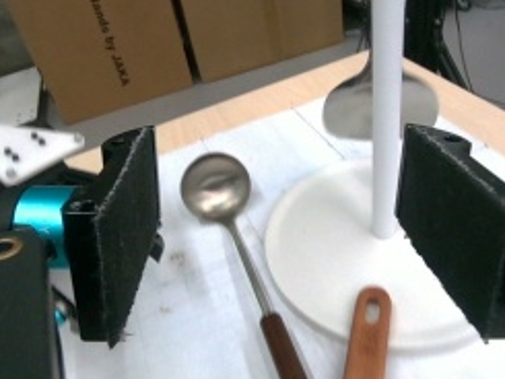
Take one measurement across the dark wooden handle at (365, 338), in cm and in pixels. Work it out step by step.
Real size ≈ 2.2 cm
Edge pixels: (351, 336), (386, 341)
Apparent size = sqrt((386 - 351)^2 + (341 - 336)^2) = 35 px
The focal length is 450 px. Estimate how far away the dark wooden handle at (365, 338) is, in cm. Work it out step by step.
Depth = focal length * real size / apparent size = 450 * 2.2 / 35 = 28.3 cm
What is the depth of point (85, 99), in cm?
201.8
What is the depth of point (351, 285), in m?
0.346
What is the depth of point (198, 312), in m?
0.367
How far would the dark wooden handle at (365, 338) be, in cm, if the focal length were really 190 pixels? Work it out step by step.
Depth = focal length * real size / apparent size = 190 * 2.2 / 35 = 11.9 cm
